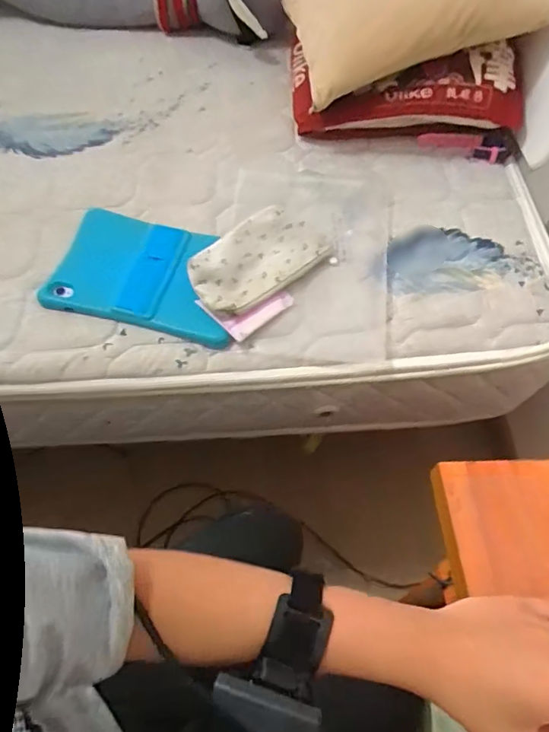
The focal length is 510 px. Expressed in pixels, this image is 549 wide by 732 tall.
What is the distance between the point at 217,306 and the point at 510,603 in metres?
0.457

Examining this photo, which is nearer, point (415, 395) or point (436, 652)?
point (436, 652)

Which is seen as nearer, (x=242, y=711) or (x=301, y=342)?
(x=242, y=711)

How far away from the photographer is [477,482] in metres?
0.379

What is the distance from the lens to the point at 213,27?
1.122m

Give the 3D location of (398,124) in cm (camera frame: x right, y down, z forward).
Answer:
(20.9, -40.9, 86.3)

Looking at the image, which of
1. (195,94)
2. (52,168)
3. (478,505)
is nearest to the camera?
(478,505)

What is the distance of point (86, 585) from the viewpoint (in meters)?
0.312

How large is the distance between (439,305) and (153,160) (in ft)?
1.839

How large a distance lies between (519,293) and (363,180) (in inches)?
12.21

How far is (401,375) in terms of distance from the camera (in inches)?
25.62

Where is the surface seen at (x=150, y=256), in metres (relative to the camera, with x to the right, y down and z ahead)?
(-0.174, -0.153, 0.715)

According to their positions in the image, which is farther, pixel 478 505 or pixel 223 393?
pixel 223 393

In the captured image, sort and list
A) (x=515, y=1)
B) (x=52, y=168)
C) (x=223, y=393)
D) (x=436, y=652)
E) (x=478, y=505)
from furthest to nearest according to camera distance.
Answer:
(x=52, y=168)
(x=515, y=1)
(x=223, y=393)
(x=478, y=505)
(x=436, y=652)

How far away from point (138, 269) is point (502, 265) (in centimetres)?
51.2

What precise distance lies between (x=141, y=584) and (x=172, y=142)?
2.664 ft

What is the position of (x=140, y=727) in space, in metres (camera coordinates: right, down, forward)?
(-0.120, 0.322, 0.454)

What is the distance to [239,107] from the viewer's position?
1000 mm

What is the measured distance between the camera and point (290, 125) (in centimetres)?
91.7

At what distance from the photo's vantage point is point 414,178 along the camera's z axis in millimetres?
837

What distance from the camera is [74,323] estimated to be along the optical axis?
67.6 centimetres

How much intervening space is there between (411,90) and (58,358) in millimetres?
679

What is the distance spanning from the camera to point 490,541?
14.89 inches
